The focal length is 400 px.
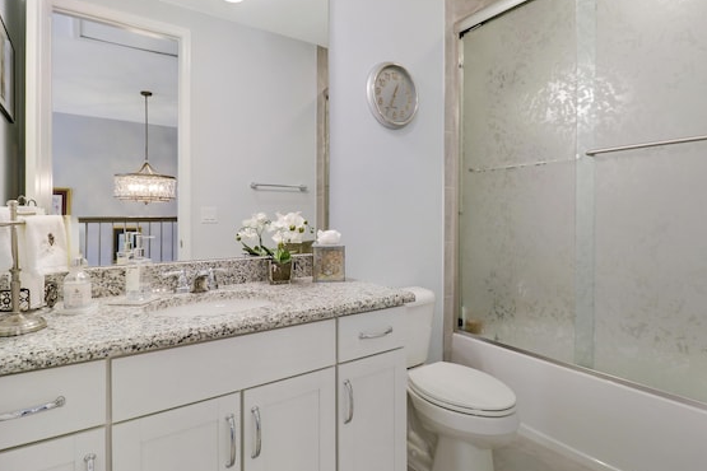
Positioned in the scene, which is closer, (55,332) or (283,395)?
(55,332)

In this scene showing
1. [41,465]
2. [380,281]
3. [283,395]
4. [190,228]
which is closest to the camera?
[41,465]

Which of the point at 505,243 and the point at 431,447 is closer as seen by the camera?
the point at 431,447

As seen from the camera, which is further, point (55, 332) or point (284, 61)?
point (284, 61)

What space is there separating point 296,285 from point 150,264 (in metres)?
0.55

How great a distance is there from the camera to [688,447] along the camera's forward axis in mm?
1520

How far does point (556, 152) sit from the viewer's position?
80.1 inches

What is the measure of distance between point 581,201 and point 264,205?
59.6 inches

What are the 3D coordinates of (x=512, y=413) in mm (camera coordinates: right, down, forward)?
(594, 663, 1496)

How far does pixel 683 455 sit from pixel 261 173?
79.0 inches

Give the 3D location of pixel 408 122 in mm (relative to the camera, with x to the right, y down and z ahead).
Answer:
(290, -599, 2113)

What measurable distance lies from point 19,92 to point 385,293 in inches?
54.5

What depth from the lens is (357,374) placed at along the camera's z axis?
1.33 meters

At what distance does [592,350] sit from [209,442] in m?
1.72

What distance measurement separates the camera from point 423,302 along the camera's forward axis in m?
1.97

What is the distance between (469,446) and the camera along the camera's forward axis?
5.31ft

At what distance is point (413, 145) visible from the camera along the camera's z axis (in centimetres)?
216

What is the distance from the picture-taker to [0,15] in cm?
116

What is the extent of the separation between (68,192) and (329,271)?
0.99 metres

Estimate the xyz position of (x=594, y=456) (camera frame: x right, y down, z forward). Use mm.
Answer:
(1073, 985, 1789)

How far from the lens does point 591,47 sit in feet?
6.21

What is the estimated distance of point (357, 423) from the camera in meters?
1.34

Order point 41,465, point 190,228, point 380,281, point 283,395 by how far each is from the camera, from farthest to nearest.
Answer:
point 380,281 → point 190,228 → point 283,395 → point 41,465
